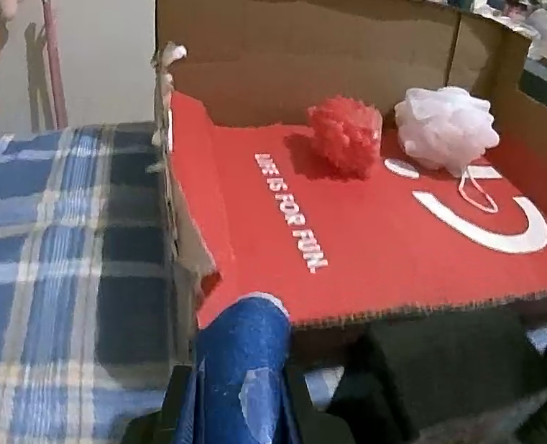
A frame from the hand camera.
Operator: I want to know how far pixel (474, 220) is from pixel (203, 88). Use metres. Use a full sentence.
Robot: A string stretched from pixel (474, 220) to pixel (203, 88) would measure 0.247 m.
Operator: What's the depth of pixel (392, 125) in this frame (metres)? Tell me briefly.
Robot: The distance between the lens and pixel (392, 125) is 0.436 m.
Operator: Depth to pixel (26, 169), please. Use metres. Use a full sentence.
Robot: The estimated depth of pixel (26, 169) from the camera is 0.310 m.
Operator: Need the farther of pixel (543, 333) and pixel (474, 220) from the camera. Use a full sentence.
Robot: Out of pixel (543, 333) and pixel (474, 220), the one further from the camera is pixel (474, 220).
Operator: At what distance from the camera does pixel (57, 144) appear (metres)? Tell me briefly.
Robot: The camera depth at pixel (57, 144) is 0.347 m.
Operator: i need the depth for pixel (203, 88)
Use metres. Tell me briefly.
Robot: The z-distance from the camera to pixel (203, 88) is 0.368 m.
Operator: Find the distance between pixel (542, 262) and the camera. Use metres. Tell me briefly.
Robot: The camera's distance to pixel (542, 262) comes out to 0.288 m.
